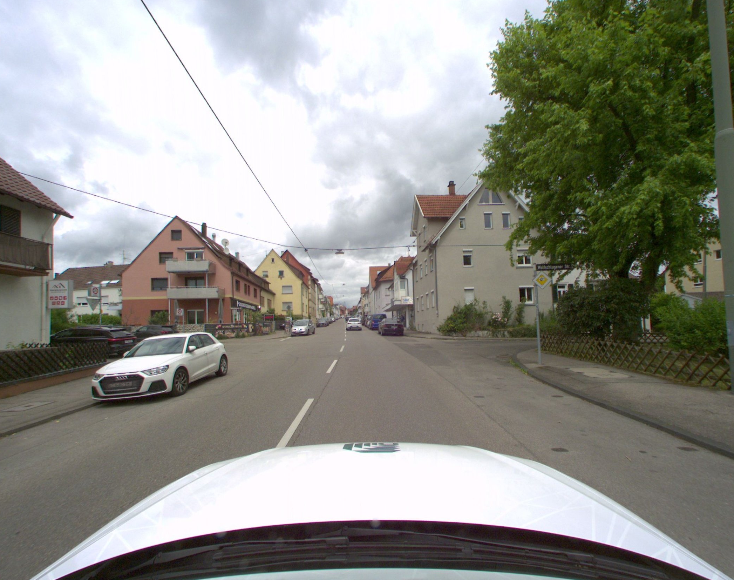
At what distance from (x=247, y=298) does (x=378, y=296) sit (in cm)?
3414

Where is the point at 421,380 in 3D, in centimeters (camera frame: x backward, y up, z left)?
(-814, -218, -133)

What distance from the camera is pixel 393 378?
8.37m

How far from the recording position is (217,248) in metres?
46.1

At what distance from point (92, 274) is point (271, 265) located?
29.4 m

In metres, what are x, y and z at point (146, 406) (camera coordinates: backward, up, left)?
(-6.86, -2.38, 4.54)

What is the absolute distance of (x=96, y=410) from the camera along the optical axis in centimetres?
688

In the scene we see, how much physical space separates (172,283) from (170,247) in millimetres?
3845

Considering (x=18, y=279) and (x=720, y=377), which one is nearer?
(x=720, y=377)

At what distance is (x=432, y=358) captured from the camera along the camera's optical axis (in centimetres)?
1234

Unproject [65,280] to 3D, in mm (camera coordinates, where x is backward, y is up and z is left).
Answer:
(-13218, 332, 11695)

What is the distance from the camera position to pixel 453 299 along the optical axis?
86.4 feet

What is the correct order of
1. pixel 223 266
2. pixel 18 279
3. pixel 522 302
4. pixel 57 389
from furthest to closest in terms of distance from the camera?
1. pixel 223 266
2. pixel 522 302
3. pixel 18 279
4. pixel 57 389

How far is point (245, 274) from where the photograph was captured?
46719 millimetres

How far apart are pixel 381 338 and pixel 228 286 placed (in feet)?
68.9

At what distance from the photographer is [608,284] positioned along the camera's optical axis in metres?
10.1

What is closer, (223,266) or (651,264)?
(651,264)

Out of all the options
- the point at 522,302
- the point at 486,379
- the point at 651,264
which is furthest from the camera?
the point at 522,302

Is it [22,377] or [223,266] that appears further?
[223,266]

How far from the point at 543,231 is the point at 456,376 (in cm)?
1036

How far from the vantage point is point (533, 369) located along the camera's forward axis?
9390 mm

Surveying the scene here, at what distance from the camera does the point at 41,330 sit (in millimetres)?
12843

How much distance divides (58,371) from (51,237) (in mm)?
6922
